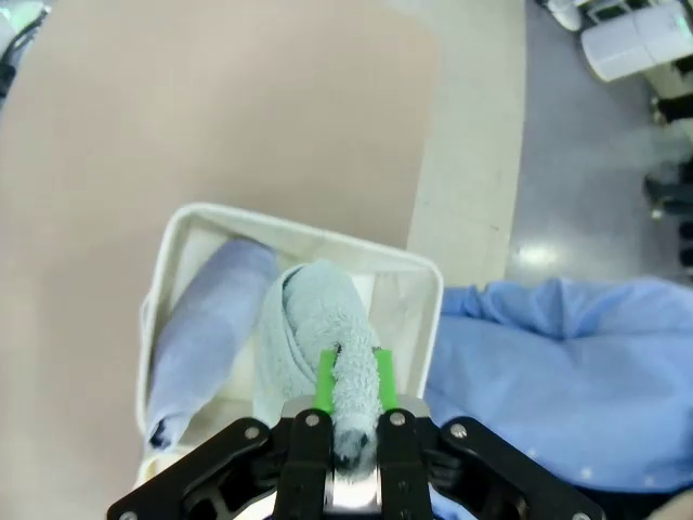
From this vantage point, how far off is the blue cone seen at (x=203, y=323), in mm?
approx. 331 mm

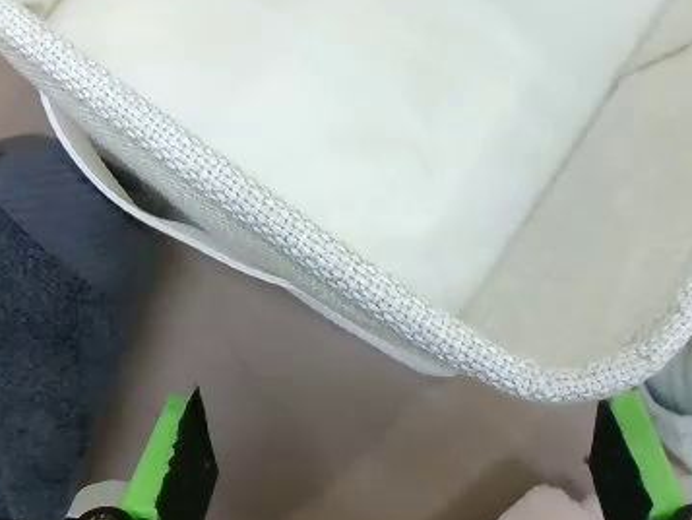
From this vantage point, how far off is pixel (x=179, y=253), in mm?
approx. 249 mm

